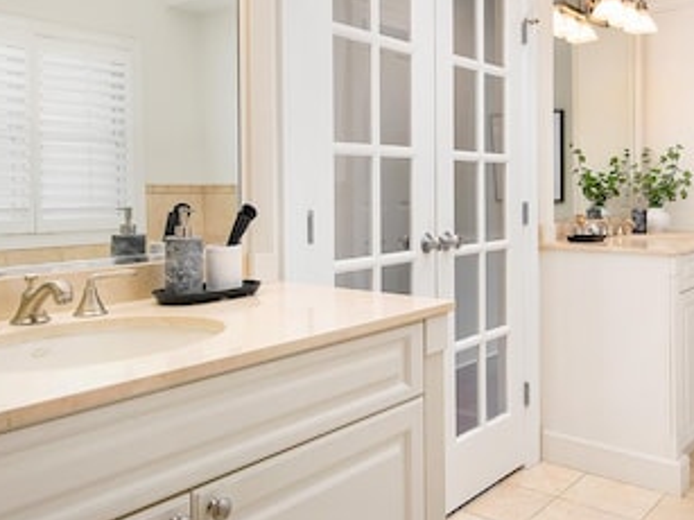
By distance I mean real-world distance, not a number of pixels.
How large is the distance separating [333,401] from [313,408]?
0.17 ft

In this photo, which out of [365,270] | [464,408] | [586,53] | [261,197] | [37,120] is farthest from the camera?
[586,53]

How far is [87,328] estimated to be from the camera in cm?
141

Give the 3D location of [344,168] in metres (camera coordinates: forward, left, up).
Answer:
(2.15, 0.01, 0.28)

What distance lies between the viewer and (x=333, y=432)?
1.27 m

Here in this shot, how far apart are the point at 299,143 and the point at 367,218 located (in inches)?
15.5

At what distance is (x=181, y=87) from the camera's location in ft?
5.60

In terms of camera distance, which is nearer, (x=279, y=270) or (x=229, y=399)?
(x=229, y=399)

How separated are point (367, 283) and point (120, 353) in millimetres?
957

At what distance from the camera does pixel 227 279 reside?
1.64 meters

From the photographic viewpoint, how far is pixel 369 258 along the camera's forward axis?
2241 millimetres

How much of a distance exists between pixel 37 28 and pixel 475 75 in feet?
5.41

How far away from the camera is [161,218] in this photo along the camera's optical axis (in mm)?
1704

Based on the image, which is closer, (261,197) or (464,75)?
(261,197)

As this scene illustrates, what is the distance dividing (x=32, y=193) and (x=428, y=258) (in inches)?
53.1

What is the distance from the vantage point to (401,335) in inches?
55.8

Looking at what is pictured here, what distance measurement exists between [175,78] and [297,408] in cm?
90

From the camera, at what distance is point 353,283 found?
2202 millimetres

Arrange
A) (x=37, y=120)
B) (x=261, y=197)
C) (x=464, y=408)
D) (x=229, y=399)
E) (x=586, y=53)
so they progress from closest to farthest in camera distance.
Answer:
(x=229, y=399) < (x=37, y=120) < (x=261, y=197) < (x=464, y=408) < (x=586, y=53)

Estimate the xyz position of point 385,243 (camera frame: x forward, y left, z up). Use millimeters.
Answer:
(2306, -126, 58)

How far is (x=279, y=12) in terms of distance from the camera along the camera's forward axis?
1863mm

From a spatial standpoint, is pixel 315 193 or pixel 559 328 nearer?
pixel 315 193

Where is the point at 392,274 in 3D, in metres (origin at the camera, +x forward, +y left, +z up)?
(2.35, -0.15, -0.04)
